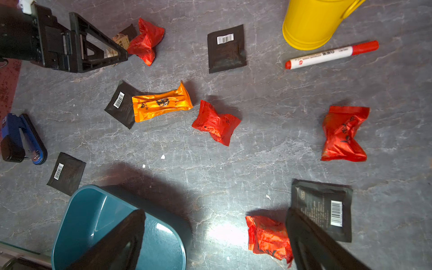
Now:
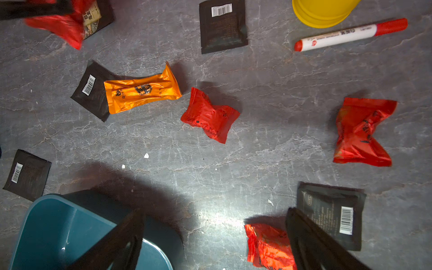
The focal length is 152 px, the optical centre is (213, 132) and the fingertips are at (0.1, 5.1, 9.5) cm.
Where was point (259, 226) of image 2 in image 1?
[258, 217]
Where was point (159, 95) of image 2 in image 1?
[175, 106]
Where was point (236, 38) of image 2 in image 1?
[237, 60]
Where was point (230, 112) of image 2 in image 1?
[232, 119]
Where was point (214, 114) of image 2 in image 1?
[219, 120]
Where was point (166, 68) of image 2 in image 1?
[181, 85]
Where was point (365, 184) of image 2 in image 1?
[352, 181]
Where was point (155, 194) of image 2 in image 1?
[169, 190]
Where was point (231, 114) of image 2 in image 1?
[233, 121]
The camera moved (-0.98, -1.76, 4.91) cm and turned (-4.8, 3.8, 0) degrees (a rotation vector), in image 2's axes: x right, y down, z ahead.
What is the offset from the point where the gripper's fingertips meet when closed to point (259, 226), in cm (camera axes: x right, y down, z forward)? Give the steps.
In image 1: (258, 217)
Lens distortion: small
Corrected for the turn = (258, 217) rotated by (4.8, -3.8, 0) degrees = (246, 200)
Disparity in y = 200 - 226 = -26 px
Pixels from centre = 200 - 132 = 68 px
Depth = (focal length · move down - pixels from centre · move ahead) / disparity = (152 · (-1.76) - 68 · 4.91) / (-26) = (-267.52 - 333.88) / (-26) = -601.4 / (-26) = 23.1 cm
Right of the camera ≈ 7.1 cm
Down from the camera ≈ 13.3 cm
Offset = (right, down, depth) - fingertips = (7.1, 13.3, 23.1) - (0.1, 5.1, 9.5) = (7.0, 8.2, 13.6) cm
Between the fingers? no
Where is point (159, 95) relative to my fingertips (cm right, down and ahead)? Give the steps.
In image 1: (175, 106)
Lens distortion: small
Corrected for the turn = (175, 106) rotated by (4.8, -3.8, 0) degrees = (163, 92)
Disparity in x = 163 - 159 = 4 px, too small to triangulate
Depth by eye ≈ 24.4 cm
Right of the camera ≈ -8.6 cm
Down from the camera ≈ -5.6 cm
Offset = (right, down, depth) - fingertips = (-8.6, -5.6, 24.4) - (0.1, 5.1, 9.5) = (-8.7, -10.7, 14.9) cm
Between the fingers? no
